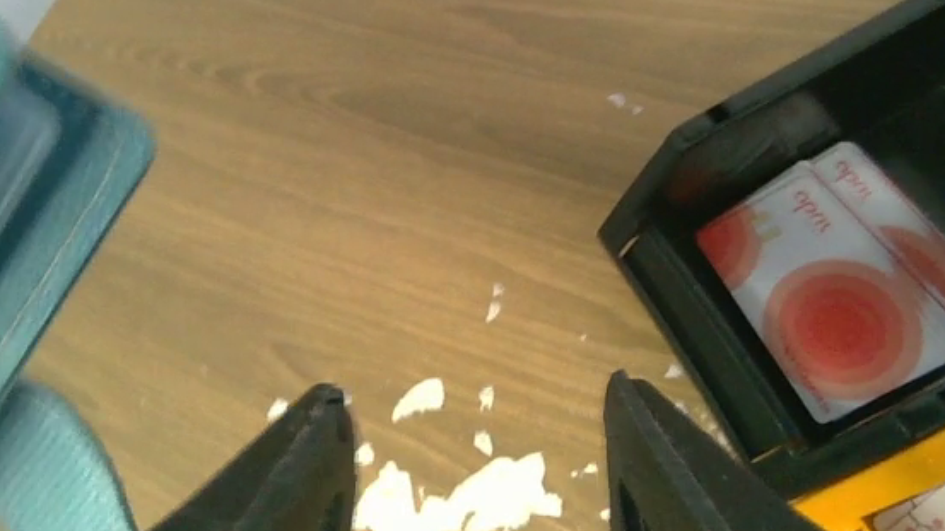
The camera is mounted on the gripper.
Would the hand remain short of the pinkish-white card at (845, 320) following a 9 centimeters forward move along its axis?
yes
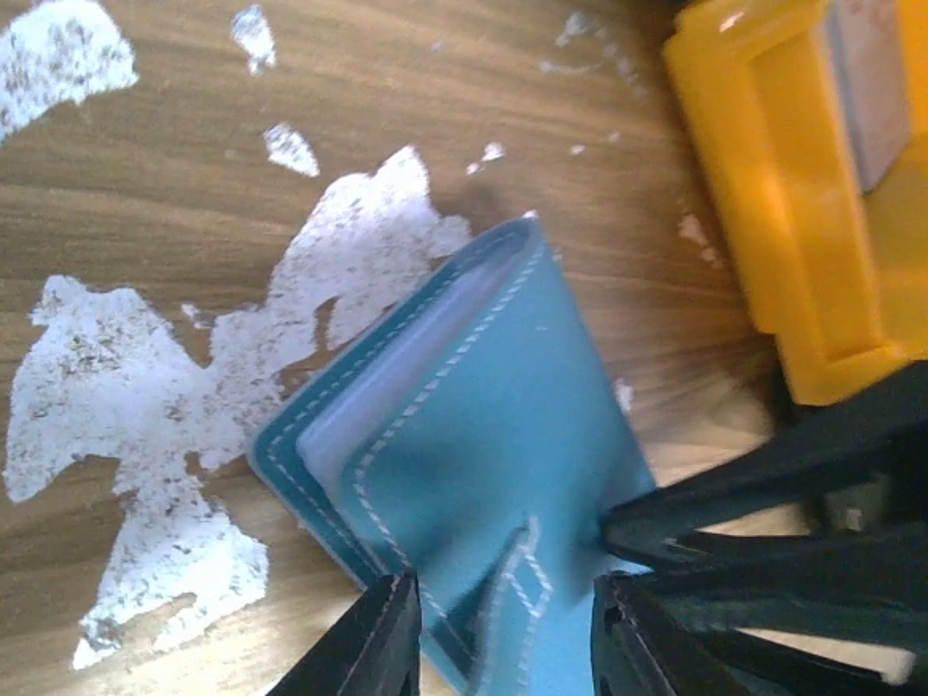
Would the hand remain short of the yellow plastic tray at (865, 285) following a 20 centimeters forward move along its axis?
no
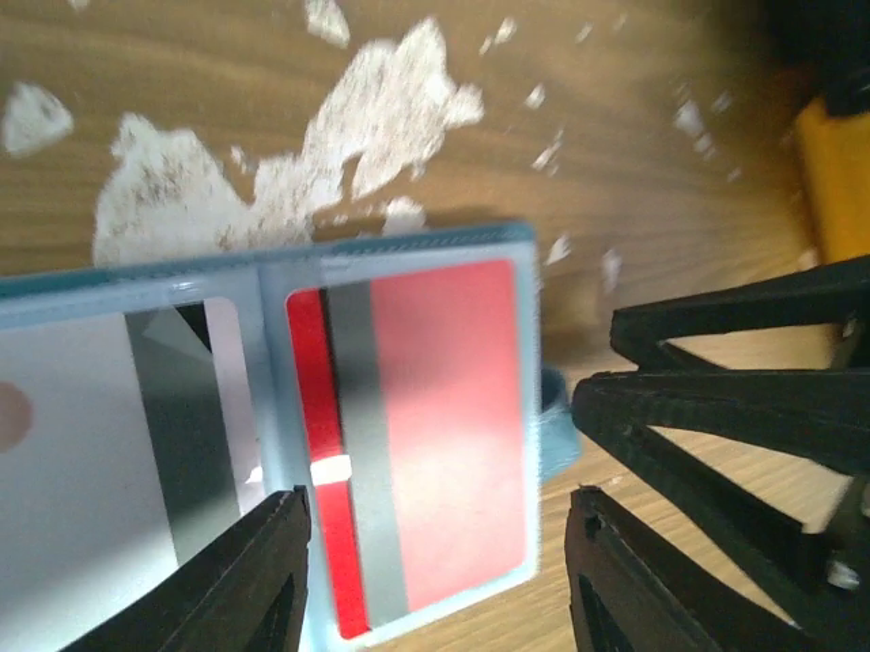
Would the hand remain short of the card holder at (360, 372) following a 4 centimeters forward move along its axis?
no
